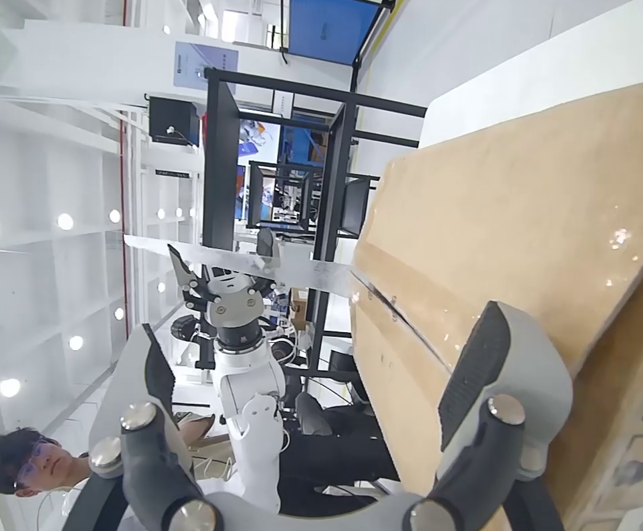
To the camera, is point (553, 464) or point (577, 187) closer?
point (553, 464)

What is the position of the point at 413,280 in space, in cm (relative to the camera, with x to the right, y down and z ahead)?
(5.6, 1.3, 20.7)

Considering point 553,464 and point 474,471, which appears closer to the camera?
point 474,471

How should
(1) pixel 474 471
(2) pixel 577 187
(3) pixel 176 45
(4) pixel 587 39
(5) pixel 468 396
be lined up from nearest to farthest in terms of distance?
(1) pixel 474 471 → (5) pixel 468 396 → (2) pixel 577 187 → (4) pixel 587 39 → (3) pixel 176 45

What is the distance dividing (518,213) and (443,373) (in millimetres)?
78

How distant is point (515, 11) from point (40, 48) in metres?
3.984

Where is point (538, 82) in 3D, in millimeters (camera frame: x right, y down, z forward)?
(244, -206, 364)

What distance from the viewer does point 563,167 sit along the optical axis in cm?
11.7

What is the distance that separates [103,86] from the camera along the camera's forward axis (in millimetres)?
3196

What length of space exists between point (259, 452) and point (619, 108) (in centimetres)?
52.6

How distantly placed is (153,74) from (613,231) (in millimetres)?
3982

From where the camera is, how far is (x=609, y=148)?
0.325 ft

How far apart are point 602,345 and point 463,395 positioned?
46mm

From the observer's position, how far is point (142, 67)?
3160 millimetres

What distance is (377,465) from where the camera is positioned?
82.9 centimetres

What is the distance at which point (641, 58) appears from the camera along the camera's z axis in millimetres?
243

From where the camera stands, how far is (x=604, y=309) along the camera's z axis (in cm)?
8.8

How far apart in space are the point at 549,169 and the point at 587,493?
10.9 centimetres

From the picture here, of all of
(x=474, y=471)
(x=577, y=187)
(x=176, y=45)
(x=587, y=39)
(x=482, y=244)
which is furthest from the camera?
(x=176, y=45)

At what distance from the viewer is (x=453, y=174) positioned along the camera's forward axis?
19.5cm

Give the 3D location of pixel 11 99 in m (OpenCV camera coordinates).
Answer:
(-3.124, -1.674, 3.164)

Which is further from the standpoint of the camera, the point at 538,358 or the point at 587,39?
the point at 587,39

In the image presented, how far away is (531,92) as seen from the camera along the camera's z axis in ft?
1.230
